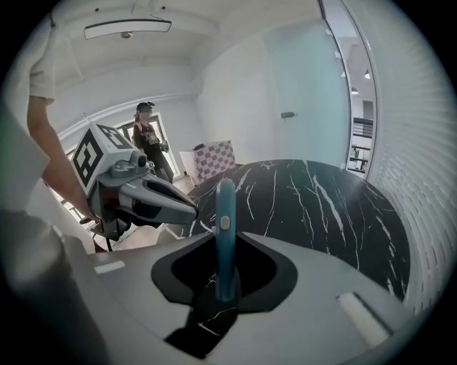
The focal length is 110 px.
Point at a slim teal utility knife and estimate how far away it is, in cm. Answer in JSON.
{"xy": [226, 207], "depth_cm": 9.0}
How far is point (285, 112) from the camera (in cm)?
128.6
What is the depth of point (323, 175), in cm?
37.7
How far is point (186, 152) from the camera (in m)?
1.589
